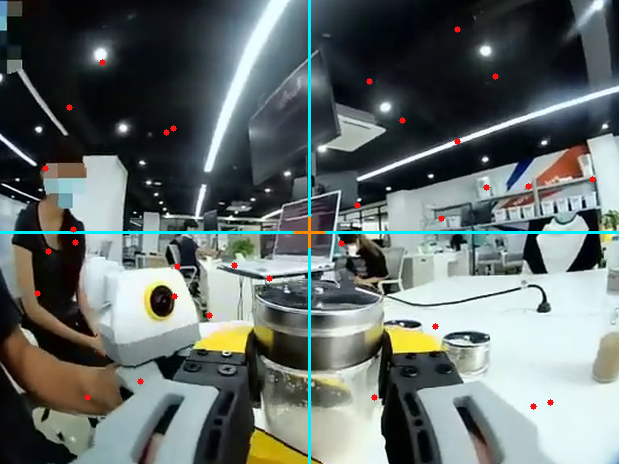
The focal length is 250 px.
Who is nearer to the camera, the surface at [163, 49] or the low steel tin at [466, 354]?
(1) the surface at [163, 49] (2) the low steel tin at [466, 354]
2

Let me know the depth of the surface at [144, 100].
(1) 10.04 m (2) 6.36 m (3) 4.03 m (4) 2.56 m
4

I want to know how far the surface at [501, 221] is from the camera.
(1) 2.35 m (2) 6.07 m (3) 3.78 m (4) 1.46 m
3

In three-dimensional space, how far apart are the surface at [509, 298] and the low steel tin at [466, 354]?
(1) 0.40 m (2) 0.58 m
2

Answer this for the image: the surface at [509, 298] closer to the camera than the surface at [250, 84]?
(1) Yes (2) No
1

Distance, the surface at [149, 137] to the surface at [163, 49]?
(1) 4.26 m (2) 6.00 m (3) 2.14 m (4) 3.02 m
3

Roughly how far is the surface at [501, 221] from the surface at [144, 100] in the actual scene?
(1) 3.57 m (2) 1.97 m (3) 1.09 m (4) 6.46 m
4

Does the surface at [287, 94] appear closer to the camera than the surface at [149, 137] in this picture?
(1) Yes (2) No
1

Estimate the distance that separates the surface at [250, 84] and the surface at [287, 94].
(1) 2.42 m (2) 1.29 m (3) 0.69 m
1

